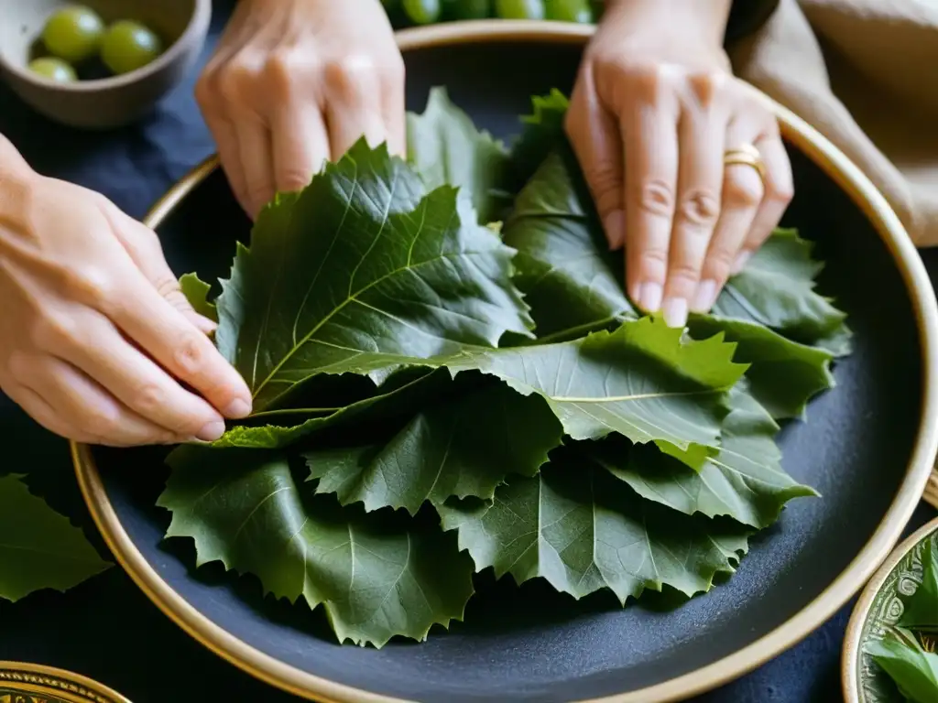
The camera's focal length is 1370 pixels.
Q: Please identify which of pixel (670, 348) and the green grape at (129, 46) is nearest the camera.
A: pixel (670, 348)
Q: What's the as-the-crow-flies distance from pixel (670, 348) to the green grape at (129, 46) (inches)? Leave out the unit.
A: 9.3
Q: Estimate depth: pixel (16, 529). Give it in inches. Leave out the unit.
A: 16.8
Q: Taking depth into account, what's the distance between pixel (16, 529) and pixel (551, 588) (inches)? Leave out the unit.
A: 6.6
Q: how about pixel (868, 362), is it farther than 9 inches from the camera
Answer yes or no.
A: yes
Q: How far does the camera sit from pixel (551, 588) (inches)? Leave out the unit.
A: 16.2
